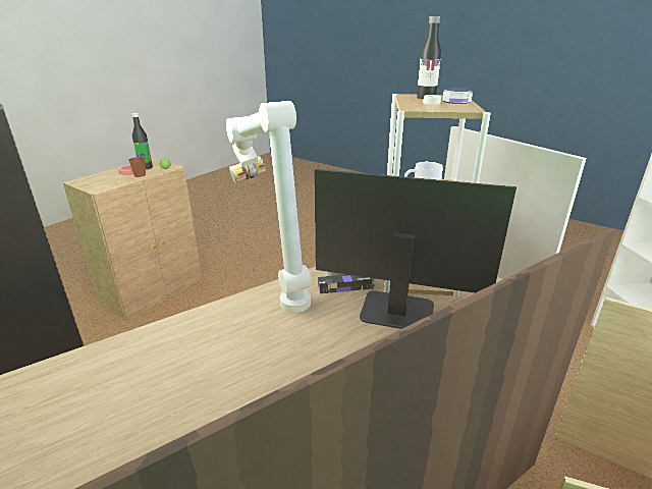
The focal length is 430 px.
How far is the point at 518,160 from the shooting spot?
1567 mm

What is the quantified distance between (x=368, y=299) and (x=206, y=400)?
23.63 inches

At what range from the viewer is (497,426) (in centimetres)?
127.7

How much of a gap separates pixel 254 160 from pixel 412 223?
62.0 centimetres

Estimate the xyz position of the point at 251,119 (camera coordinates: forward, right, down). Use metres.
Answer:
(1.284, -0.221, -0.369)

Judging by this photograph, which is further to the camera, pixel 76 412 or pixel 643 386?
pixel 643 386

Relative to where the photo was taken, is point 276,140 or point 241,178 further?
point 241,178

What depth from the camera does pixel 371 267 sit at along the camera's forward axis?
133.1 cm

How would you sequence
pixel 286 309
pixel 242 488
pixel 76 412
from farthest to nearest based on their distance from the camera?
pixel 286 309 > pixel 76 412 > pixel 242 488

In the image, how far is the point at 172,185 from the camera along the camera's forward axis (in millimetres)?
2449

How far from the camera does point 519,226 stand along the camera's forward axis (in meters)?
1.636

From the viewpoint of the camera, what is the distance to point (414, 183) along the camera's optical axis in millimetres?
1175

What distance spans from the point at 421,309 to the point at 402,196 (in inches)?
15.50

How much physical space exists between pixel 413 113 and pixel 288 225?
1.548 ft

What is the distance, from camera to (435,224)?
1.212 m

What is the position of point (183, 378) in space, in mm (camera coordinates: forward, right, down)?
(1131, -370, 348)

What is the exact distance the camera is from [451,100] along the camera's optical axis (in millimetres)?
1293
